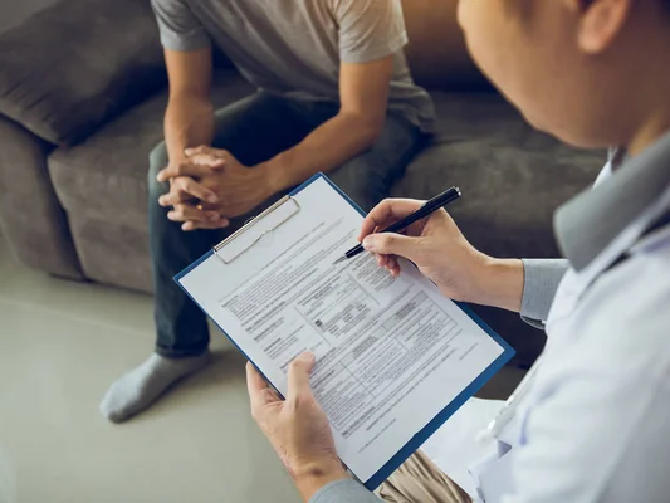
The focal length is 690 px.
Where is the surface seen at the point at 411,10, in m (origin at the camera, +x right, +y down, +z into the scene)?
(0.19, -0.58, 1.65)

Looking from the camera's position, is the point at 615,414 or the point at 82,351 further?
the point at 82,351

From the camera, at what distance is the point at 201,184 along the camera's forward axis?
136cm

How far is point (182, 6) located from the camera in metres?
1.46

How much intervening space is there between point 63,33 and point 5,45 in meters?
0.14

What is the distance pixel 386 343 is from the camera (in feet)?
2.73

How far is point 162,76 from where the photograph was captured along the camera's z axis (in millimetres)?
1856

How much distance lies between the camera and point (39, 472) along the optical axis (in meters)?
1.46

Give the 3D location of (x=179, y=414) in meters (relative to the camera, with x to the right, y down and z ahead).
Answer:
(-0.35, 0.37, 1.54)

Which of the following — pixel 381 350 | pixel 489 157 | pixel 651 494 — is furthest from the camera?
pixel 489 157

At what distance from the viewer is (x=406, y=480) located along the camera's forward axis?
0.87 meters

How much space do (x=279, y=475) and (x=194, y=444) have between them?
21 centimetres

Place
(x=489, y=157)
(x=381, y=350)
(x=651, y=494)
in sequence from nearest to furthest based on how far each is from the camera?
(x=651, y=494) → (x=381, y=350) → (x=489, y=157)

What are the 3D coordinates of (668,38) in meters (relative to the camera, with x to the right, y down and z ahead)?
(0.19, -0.12, 0.39)

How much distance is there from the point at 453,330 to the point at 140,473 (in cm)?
90

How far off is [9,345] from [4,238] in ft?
1.46

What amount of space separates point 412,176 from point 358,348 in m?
0.71

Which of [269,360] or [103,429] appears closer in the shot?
[269,360]

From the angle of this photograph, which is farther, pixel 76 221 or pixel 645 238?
pixel 76 221

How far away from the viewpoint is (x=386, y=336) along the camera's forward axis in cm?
84

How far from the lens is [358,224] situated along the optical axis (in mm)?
929

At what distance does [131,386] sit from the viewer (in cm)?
155

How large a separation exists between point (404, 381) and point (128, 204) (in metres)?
0.99
